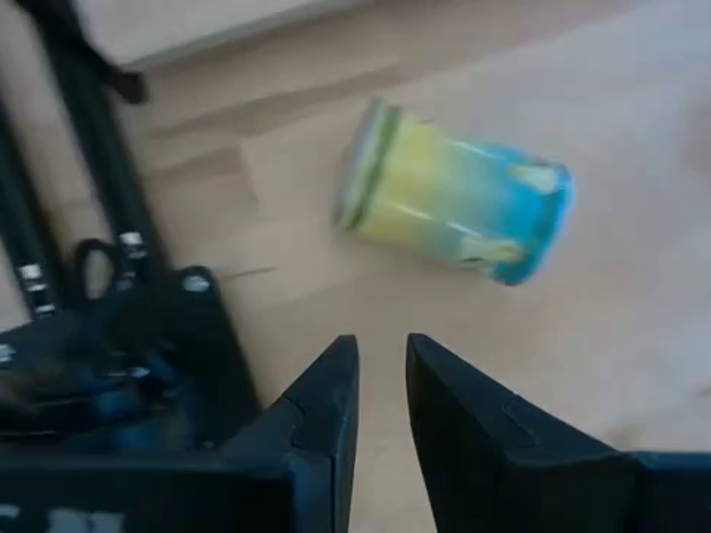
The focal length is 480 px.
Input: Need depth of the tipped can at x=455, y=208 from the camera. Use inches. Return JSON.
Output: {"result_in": 8.7}
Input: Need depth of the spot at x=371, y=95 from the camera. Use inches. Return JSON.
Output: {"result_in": 11.0}
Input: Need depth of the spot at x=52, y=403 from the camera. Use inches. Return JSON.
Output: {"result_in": 5.0}
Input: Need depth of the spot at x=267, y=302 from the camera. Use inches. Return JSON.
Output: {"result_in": 10.9}
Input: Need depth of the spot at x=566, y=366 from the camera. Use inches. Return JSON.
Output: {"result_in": 11.8}
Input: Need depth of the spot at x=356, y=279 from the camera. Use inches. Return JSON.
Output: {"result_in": 11.1}
